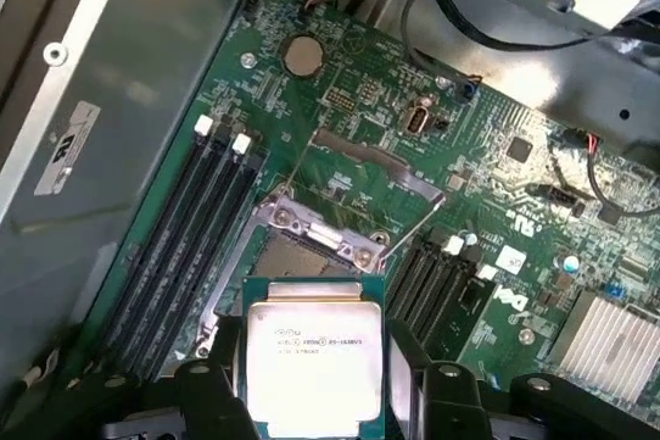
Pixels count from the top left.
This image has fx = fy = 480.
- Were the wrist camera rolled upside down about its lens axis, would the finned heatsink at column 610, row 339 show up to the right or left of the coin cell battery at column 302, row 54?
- Left
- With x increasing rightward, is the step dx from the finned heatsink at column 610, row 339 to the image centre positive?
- No
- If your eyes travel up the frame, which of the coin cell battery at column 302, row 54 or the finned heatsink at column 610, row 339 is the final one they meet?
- The coin cell battery
